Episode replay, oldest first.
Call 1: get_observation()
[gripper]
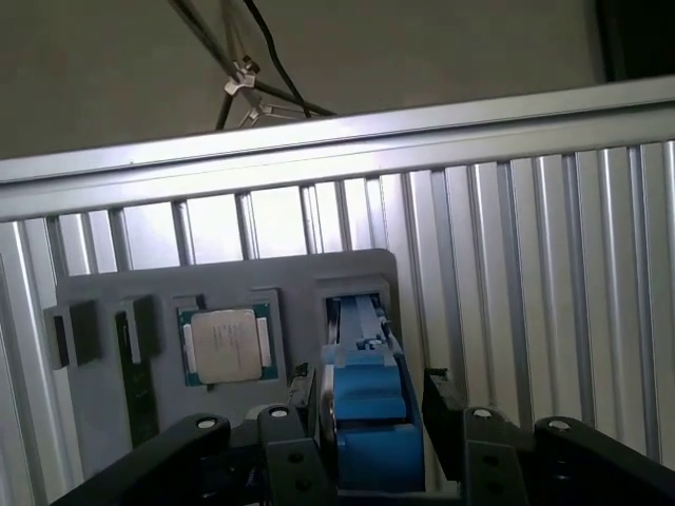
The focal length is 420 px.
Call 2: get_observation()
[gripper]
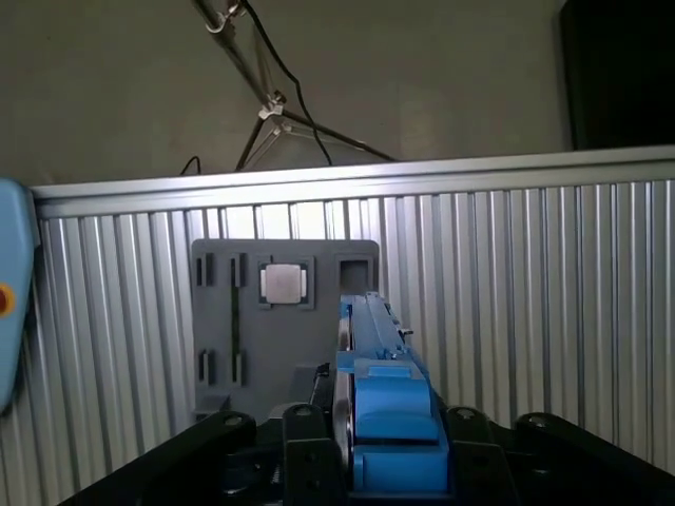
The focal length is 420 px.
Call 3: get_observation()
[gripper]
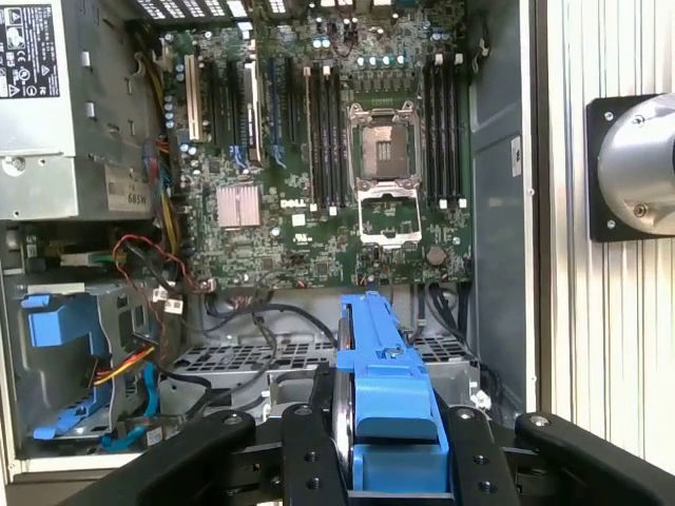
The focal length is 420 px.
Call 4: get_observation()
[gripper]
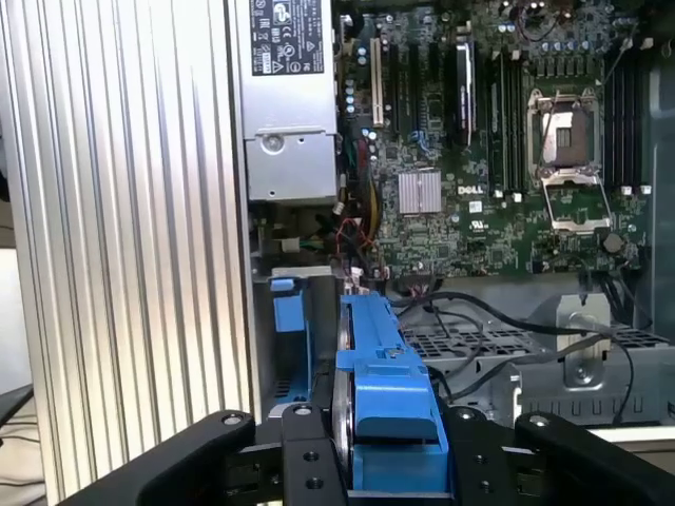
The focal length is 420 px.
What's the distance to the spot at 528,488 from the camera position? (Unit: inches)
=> 4.0 inches.
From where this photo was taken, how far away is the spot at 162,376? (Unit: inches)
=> 18.9 inches.
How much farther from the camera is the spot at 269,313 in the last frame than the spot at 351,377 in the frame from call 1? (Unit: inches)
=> 7.9 inches.
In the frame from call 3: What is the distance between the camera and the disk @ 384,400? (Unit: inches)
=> 3.9 inches.
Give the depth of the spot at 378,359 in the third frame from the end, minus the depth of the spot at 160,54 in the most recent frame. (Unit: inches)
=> -12.7 inches.
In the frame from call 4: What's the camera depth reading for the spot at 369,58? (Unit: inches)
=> 16.9 inches.
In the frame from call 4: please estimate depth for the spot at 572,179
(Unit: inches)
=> 17.1 inches.
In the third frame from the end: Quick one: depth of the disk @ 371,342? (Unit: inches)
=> 6.2 inches.
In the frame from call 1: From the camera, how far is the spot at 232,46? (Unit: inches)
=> 39.7 inches.
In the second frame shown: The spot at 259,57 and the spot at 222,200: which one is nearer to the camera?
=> The spot at 222,200.
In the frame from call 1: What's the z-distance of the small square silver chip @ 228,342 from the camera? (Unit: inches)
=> 9.3 inches.
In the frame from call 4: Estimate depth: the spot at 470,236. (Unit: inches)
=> 17.7 inches.
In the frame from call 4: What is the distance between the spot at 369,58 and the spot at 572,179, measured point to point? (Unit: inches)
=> 9.7 inches.
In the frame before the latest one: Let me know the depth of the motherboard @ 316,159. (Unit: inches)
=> 17.4 inches.
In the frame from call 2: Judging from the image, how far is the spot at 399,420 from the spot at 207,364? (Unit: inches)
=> 14.7 inches.
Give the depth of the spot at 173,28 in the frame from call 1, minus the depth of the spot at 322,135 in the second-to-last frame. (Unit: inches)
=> 23.1 inches.
